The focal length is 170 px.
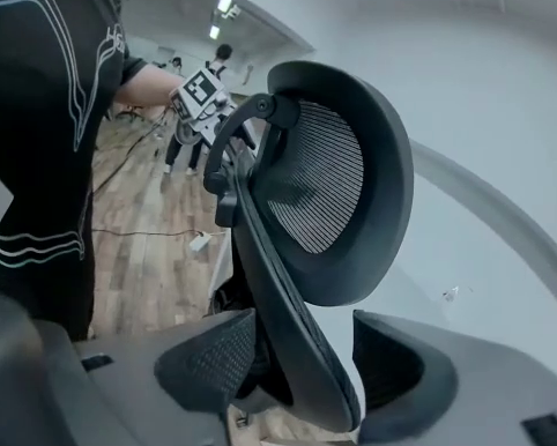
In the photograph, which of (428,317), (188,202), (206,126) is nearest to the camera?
(206,126)

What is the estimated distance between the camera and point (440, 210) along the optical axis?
783 mm

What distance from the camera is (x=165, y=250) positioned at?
1.20 meters

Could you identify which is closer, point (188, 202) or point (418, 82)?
point (418, 82)

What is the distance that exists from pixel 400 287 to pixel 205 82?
1.33 m

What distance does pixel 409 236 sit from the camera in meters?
0.94

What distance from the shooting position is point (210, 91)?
0.907 ft

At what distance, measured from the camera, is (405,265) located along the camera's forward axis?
94.5 centimetres

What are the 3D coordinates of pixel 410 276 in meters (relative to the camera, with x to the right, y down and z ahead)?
(0.834, 0.348, 0.894)

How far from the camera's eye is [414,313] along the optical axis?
0.80m

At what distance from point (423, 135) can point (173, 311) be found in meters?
1.83

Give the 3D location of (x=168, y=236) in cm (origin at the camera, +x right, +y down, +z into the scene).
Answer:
(-88.4, 10.3, 130.3)

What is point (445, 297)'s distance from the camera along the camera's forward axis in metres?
0.67

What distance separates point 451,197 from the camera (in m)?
0.73

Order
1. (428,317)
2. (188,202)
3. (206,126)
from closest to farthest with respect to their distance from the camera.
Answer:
(206,126), (428,317), (188,202)

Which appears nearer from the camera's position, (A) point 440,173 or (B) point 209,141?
(B) point 209,141

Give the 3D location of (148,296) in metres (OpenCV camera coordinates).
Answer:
(-0.776, 0.423, 0.881)

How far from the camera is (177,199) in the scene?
1.72 meters

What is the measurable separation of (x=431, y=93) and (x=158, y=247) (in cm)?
217.3

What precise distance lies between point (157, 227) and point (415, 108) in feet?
6.91

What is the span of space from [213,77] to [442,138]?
1174mm

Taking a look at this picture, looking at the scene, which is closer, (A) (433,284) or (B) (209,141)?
(B) (209,141)

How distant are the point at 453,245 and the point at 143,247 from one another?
2.00 metres
